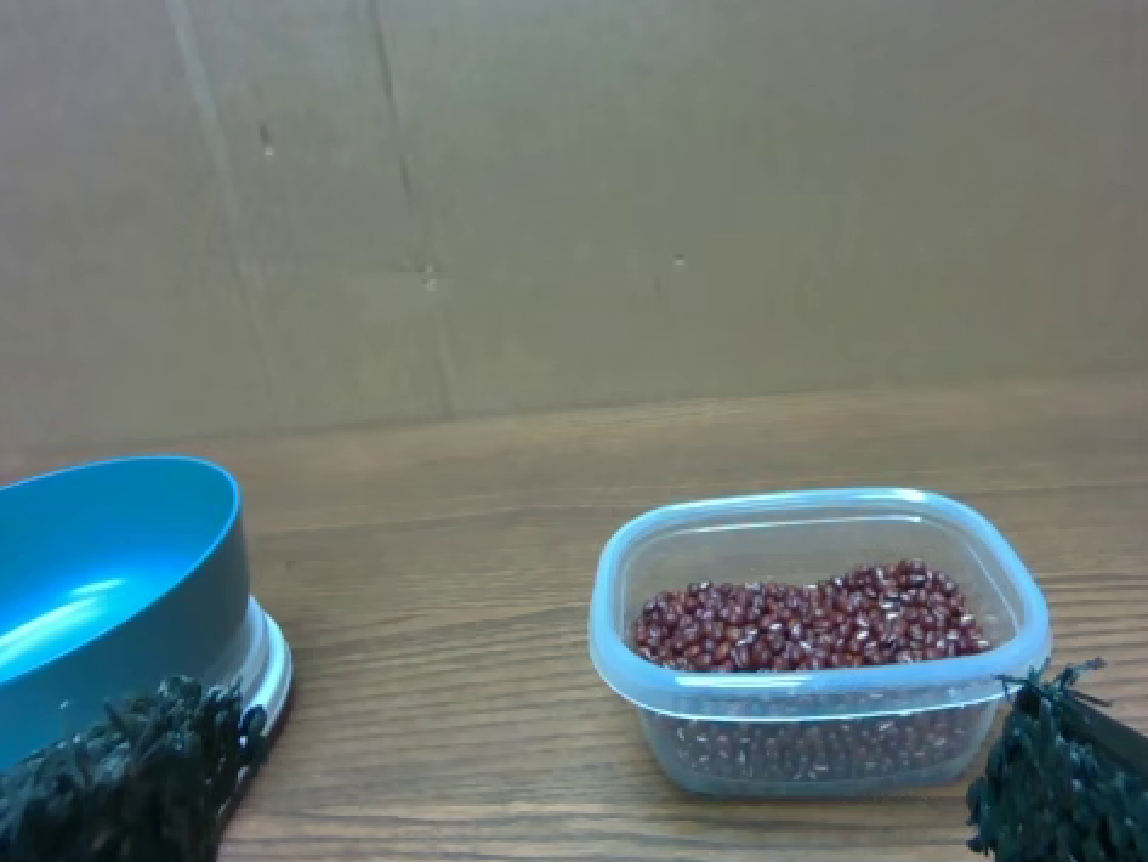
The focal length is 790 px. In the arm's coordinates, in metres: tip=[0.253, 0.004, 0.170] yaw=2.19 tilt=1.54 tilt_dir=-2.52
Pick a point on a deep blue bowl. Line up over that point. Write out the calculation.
Deep blue bowl: at (52, 596)
Going straight down, the gripper lands: below the picture
Offset right in the picture ≈ -0.286 m
Offset up in the picture ≈ 0.226 m
Picture right, in the arm's axes = (cos(yaw), sin(yaw)) = (cos(2.19), sin(2.19)) = (-0.580, 0.814)
Picture up, in the arm's axes = (-sin(yaw), cos(yaw)) = (-0.814, -0.580)
Move = offset right × picture right + offset up × picture up = -0.286 × (-0.580, 0.814) + 0.226 × (-0.814, -0.580) = (-0.018, -0.364) m
New position = tip + move = (0.253, 0.004) + (-0.018, -0.364) = (0.235, -0.360) m
Length of the move = √((-0.018)² + (-0.364)²) = 0.364 m
Lined up already (within 0.02 m)? 0.364 ≥ 0.02, so no
